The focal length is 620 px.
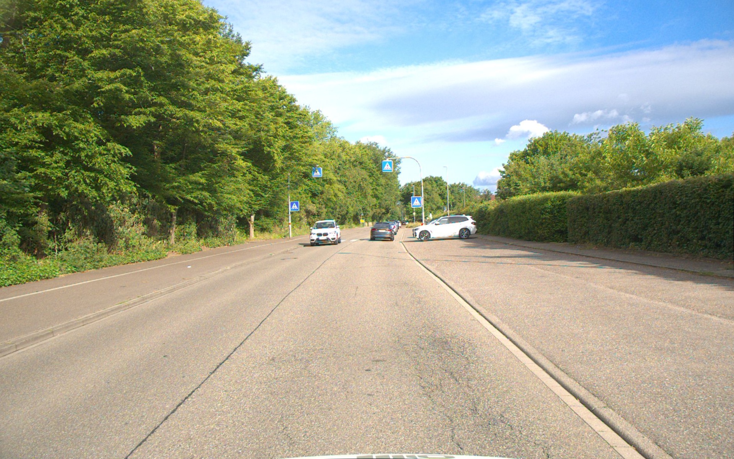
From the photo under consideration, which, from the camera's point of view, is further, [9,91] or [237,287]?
[9,91]

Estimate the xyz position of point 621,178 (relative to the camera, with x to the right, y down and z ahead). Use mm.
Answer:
(10318, -1874, 25668)

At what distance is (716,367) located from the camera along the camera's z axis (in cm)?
580

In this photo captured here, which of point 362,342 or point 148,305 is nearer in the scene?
point 362,342

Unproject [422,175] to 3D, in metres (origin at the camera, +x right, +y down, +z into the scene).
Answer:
(3.81, -3.67, 47.41)

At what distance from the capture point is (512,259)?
65.6 ft

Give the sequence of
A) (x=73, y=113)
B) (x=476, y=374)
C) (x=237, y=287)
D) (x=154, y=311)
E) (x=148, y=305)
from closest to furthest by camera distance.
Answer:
(x=476, y=374)
(x=154, y=311)
(x=148, y=305)
(x=237, y=287)
(x=73, y=113)

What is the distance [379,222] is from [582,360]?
41.9 m

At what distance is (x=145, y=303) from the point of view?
41.0 ft

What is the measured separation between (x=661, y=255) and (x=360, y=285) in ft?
30.8

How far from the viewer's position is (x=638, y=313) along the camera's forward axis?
345 inches

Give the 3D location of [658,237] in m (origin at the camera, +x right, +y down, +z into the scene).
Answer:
(8.87, 0.35, 19.16)

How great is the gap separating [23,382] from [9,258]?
40.4 feet

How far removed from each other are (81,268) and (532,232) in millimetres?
22689

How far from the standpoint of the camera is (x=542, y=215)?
30.8 m

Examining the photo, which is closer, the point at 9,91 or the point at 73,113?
the point at 9,91

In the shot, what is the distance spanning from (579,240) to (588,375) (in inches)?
869

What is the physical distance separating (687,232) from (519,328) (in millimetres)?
11610

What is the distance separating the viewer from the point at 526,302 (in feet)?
34.4

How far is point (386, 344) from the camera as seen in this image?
7467 mm

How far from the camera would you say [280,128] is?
45.6 metres

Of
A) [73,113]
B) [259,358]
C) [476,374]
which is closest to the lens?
[476,374]

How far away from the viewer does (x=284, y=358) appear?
6.82 meters
